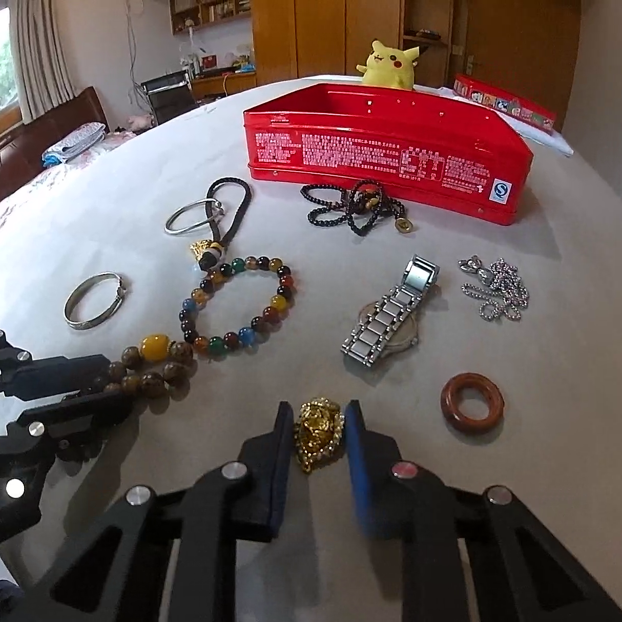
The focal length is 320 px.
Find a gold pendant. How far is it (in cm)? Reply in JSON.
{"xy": [318, 433], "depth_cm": 11.8}
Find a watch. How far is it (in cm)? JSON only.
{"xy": [390, 318], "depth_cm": 14.9}
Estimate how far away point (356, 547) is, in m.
0.094
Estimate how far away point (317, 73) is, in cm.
168.0
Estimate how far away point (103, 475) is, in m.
0.106
